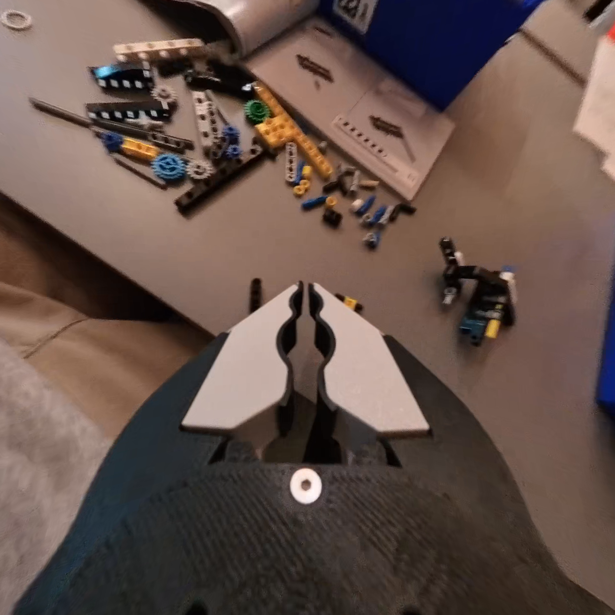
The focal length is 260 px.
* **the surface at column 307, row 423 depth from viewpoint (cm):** 18
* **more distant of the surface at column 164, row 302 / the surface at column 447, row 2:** surface at column 447, row 2
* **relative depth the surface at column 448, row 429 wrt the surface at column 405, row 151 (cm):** -19
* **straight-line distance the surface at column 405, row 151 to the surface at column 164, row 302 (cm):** 25
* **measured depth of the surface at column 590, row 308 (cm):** 27
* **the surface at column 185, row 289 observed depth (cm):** 18
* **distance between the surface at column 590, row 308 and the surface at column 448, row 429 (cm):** 33
